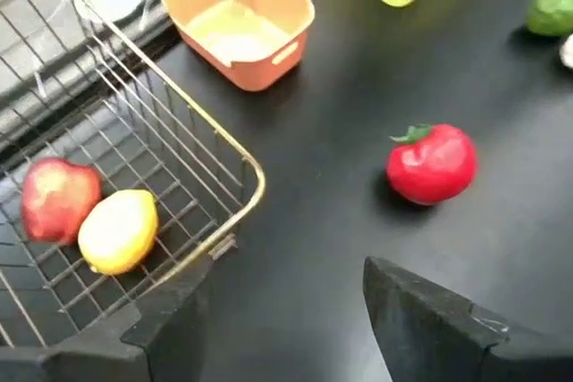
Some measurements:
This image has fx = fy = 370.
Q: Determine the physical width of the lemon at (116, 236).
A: It's about 74 millimeters across.
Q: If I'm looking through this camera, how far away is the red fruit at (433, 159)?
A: The depth is 286 millimeters.
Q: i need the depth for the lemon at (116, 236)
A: It's about 292 millimeters away.
